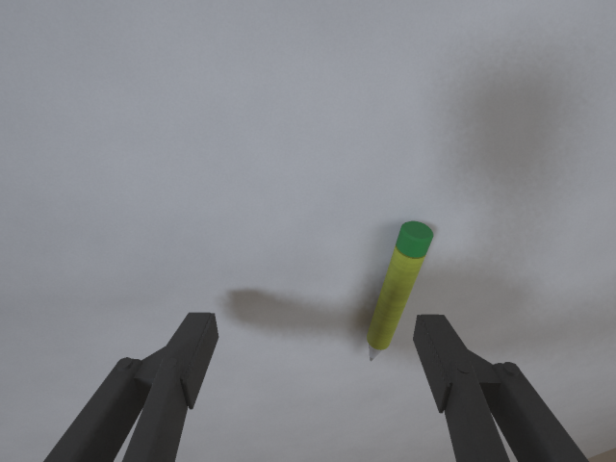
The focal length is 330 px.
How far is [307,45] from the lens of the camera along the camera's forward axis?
0.097m

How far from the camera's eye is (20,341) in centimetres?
15.3

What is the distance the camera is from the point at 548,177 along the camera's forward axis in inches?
5.90

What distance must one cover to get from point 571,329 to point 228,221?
0.290 m

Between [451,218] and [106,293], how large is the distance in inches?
6.33

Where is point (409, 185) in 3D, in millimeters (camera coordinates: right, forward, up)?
(43, 137, 19)

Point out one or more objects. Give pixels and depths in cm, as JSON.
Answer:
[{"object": "marker", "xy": [397, 284], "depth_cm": 15.9}]

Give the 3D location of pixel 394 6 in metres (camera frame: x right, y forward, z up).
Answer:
(0.025, 0.094, 0.065)

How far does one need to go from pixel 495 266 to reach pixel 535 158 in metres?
0.069

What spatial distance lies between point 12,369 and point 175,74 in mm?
174

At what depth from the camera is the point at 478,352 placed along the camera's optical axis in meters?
0.258

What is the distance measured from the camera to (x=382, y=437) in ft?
1.149

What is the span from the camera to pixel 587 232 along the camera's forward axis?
18.3 cm

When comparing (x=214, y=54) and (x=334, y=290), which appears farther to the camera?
(x=334, y=290)

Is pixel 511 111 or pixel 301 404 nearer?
pixel 511 111

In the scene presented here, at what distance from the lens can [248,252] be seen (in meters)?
0.145

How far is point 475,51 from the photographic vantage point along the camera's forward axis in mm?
107
